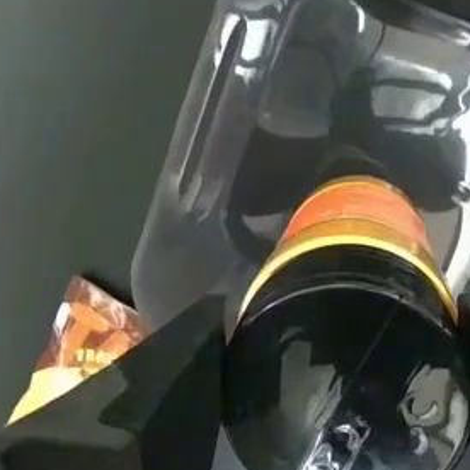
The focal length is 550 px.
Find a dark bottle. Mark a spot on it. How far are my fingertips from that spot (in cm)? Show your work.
Where the fingertips would meet: pixel (343, 317), depth ≈ 11.0 cm
Dark bottle: pixel (346, 378), depth ≈ 9.0 cm
Forward = object depth − fingertip depth = 9.0 − 11.0 = -2.0 cm
Right of the fingertips ≈ -0.1 cm
Down from the fingertips ≈ 0.7 cm
Total distance = √(forward² + right² + down²) = √((-2.0)² + (-0.1)² + 0.7²) = 2.1 cm
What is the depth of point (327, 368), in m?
0.091
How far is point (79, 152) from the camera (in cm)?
23.8
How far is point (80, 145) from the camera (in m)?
0.237
